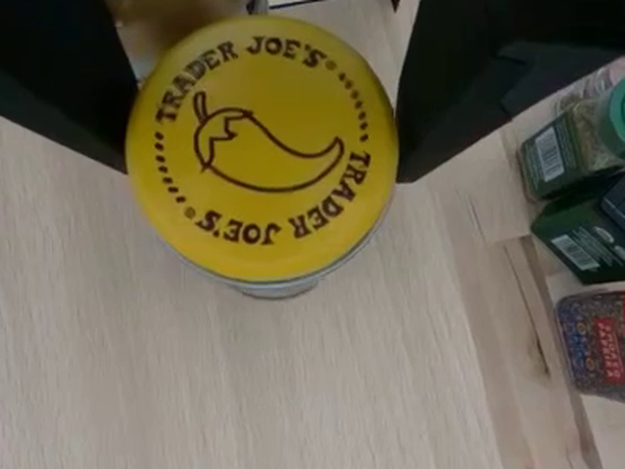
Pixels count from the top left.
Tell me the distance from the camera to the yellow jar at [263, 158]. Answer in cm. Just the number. 9
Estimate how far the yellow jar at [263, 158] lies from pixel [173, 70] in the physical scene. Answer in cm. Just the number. 2
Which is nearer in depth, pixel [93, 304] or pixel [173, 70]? pixel [173, 70]
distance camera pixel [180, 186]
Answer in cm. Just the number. 8
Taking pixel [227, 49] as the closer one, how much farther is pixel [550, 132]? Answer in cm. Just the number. 22
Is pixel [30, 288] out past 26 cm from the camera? no
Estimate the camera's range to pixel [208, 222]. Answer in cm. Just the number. 8
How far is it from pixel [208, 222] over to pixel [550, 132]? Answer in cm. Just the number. 28
